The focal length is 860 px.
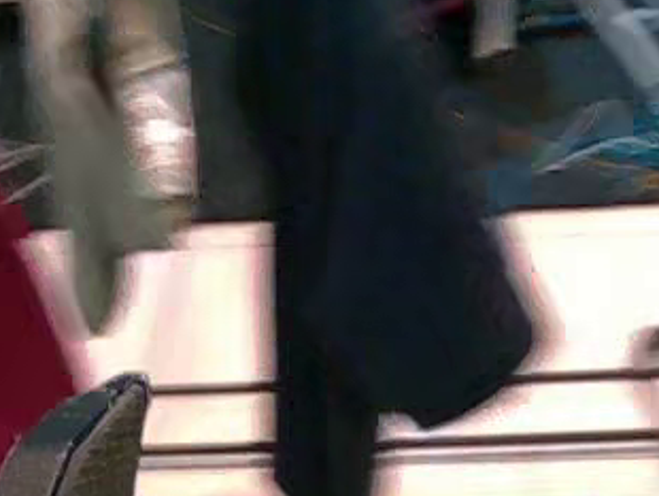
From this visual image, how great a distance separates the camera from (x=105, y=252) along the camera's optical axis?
523mm

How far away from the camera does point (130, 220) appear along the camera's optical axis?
20.55 inches

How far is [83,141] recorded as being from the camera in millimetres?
493

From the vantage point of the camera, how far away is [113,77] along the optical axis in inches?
20.76

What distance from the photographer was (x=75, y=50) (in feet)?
1.594

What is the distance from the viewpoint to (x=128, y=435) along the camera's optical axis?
0.337 feet

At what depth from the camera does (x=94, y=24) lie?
1.670 feet

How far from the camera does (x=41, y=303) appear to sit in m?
0.679

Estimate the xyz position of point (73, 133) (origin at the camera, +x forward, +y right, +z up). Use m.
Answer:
(0.490, -0.145, 0.064)

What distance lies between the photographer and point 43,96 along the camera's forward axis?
48.4 cm
